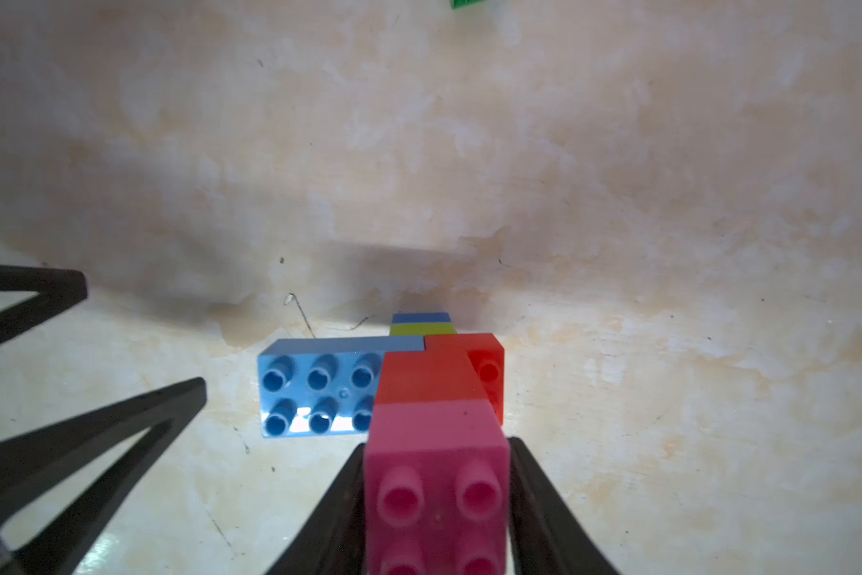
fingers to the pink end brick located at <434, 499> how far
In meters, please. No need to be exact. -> I'd put it at 0.02 m.
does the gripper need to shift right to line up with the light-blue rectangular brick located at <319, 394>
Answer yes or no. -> no
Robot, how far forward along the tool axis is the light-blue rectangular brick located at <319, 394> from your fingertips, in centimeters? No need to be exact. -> 3 cm ahead.
